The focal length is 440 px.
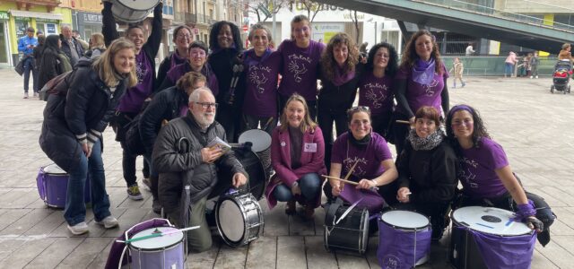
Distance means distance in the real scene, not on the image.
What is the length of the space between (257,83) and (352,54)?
3.46 feet

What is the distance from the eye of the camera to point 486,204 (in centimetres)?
339

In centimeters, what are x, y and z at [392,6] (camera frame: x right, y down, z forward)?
(377, -458, 1571)

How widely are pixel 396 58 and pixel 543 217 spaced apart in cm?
198

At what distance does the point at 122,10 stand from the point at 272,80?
161cm

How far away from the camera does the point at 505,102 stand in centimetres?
1228

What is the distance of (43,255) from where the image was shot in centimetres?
346

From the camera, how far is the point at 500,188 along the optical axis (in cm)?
336

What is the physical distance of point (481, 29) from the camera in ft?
61.2

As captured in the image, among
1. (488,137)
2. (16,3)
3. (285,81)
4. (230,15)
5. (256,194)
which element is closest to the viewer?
(488,137)

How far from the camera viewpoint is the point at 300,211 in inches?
171

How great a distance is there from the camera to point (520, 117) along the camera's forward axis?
993 centimetres

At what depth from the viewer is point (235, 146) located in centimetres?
395

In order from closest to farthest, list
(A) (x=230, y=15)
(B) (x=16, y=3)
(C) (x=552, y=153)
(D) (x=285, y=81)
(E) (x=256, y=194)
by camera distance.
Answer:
(E) (x=256, y=194)
(D) (x=285, y=81)
(C) (x=552, y=153)
(B) (x=16, y=3)
(A) (x=230, y=15)

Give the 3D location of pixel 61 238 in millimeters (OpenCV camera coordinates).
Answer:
(-1925, 892, 3744)

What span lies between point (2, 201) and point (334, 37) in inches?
152

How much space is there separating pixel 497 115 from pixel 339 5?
24.3 feet

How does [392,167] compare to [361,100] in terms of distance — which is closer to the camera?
[392,167]

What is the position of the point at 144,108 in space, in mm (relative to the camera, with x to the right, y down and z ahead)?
(-1361, -245, 4199)

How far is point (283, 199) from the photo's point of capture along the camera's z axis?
3.95 m

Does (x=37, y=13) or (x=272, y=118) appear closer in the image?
(x=272, y=118)

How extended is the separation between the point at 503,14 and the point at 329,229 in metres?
17.8

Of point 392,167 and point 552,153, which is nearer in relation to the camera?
point 392,167
